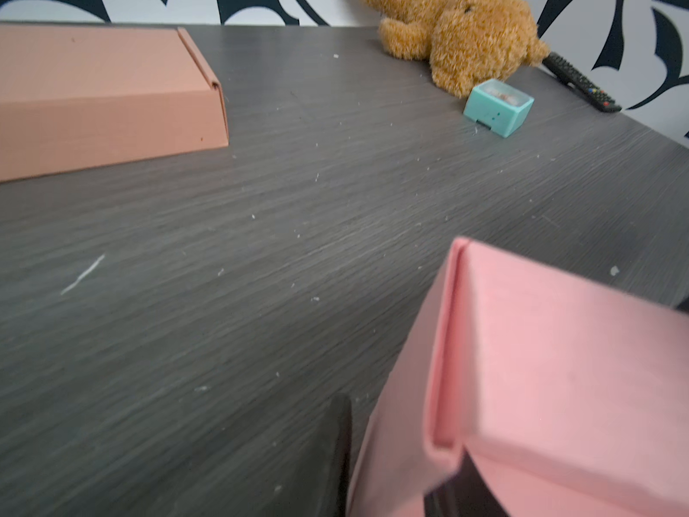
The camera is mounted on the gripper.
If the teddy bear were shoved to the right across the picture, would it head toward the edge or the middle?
The edge.
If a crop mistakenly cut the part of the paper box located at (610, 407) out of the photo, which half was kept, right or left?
Left.
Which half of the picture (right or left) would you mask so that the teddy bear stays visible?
Left.
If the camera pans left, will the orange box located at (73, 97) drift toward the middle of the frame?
Yes.
